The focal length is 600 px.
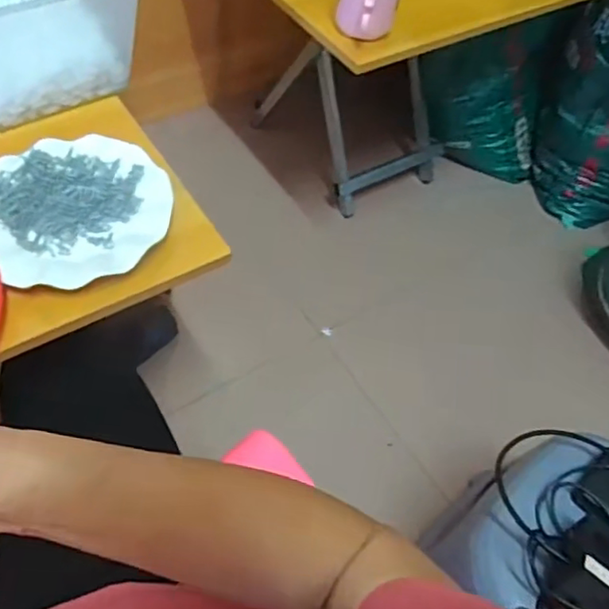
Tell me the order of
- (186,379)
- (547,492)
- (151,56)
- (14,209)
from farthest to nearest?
1. (151,56)
2. (186,379)
3. (547,492)
4. (14,209)

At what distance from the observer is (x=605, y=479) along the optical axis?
0.638 meters

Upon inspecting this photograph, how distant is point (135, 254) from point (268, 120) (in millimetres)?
919

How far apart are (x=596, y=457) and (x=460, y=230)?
31.15 inches

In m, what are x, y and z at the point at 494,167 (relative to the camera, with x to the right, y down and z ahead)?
(0.401, -0.293, 1.285)

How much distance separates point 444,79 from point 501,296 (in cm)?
49.5

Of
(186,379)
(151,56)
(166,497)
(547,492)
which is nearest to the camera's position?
(166,497)

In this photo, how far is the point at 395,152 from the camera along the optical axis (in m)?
1.285

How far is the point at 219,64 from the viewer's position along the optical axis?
1.312 meters

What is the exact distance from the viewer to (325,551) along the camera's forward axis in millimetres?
331

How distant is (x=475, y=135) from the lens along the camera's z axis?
4.106ft

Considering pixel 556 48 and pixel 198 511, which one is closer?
pixel 198 511

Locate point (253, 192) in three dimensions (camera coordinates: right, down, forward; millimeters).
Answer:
(-108, -235, 1232)

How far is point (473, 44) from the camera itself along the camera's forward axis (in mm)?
1170

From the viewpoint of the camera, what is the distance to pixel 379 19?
71.9cm

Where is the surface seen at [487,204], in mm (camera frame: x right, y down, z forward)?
(399, -222, 1338)

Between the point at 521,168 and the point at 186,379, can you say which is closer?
the point at 186,379

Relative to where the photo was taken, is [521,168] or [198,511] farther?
[521,168]

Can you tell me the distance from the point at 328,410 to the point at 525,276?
589mm

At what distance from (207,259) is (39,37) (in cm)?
32.2

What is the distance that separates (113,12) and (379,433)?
726 mm

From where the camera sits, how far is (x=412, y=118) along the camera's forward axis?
1232 mm

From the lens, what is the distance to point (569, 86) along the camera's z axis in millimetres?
1169
